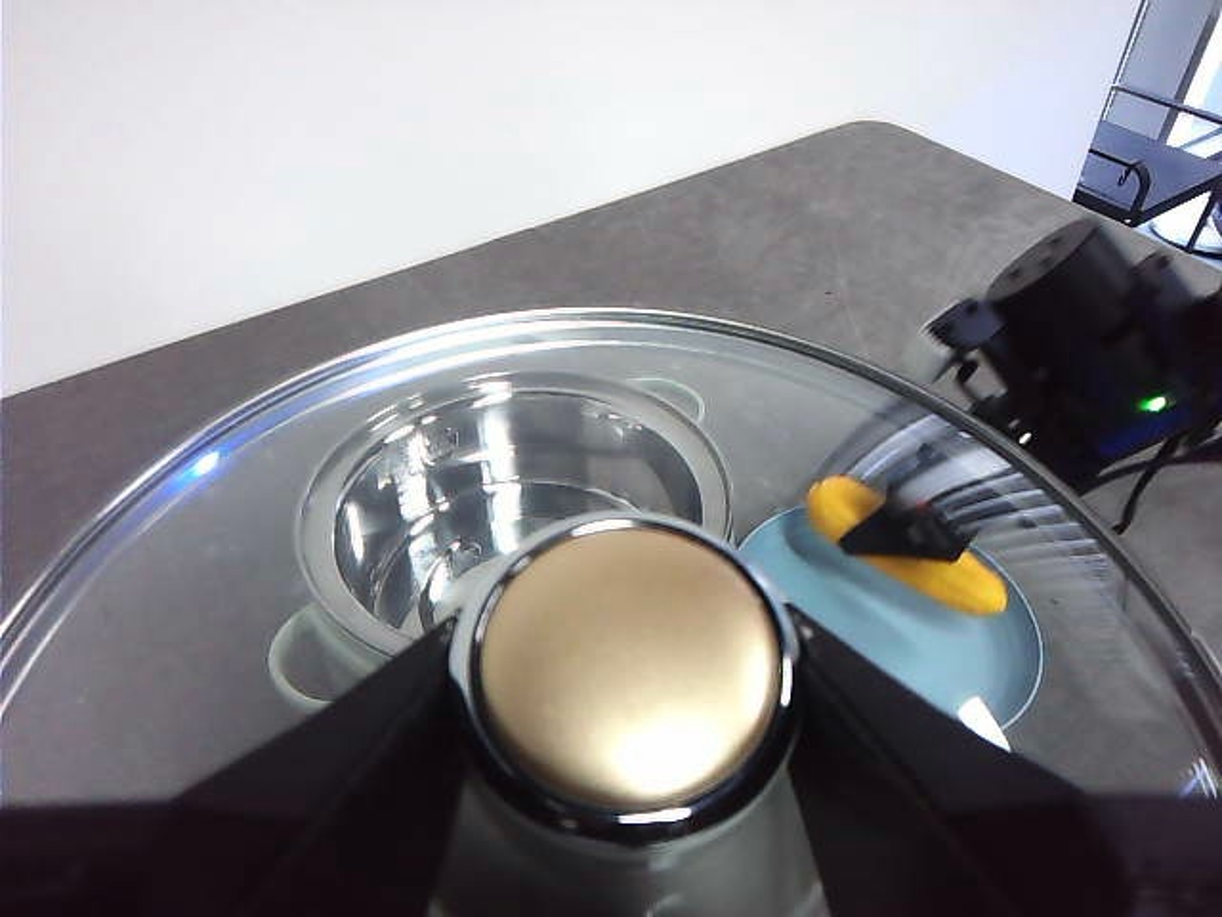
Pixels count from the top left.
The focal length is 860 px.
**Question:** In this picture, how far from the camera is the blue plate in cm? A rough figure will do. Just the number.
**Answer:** 55

